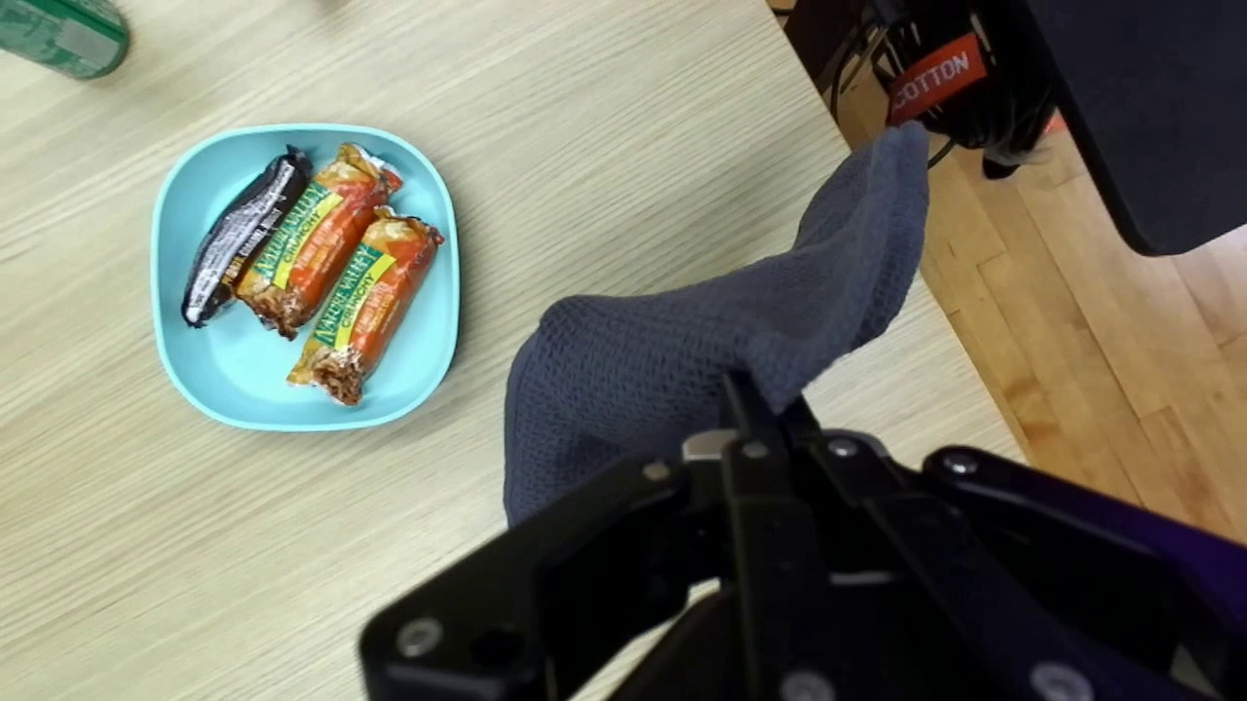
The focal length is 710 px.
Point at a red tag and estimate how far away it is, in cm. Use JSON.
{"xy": [939, 77], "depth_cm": 48.0}
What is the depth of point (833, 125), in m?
0.460
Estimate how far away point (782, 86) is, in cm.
45.9
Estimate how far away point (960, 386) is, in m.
0.464
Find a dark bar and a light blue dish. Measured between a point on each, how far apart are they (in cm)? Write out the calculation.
Dark bar: pixel (249, 239), depth ≈ 43.7 cm
Light blue dish: pixel (230, 366), depth ≈ 45.9 cm
Difference in the image plane ≈ 8.3 cm
Depth difference = 45.9 − 43.7 = 2.2 cm
Distance = √(difference in the image plane² + depth difference²) = √(8.3² + 2.2²) = 8.6 cm
